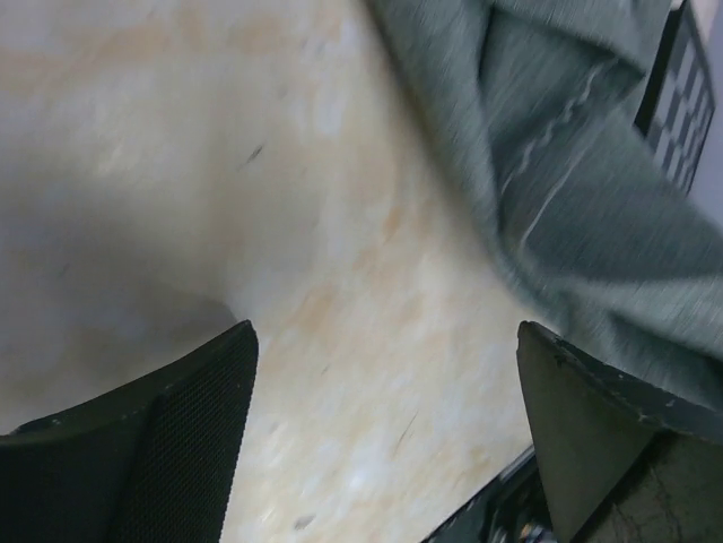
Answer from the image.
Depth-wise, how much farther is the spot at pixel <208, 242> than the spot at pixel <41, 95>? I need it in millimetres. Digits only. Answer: 37
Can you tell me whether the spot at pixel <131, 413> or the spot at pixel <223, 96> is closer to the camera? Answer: spot at pixel <131, 413>
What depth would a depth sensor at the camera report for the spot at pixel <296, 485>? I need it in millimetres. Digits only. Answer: 199
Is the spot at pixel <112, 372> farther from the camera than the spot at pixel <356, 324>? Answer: No
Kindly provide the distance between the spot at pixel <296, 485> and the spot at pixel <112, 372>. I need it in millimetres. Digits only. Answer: 100
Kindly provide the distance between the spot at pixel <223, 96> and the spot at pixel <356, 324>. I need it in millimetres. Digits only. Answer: 102
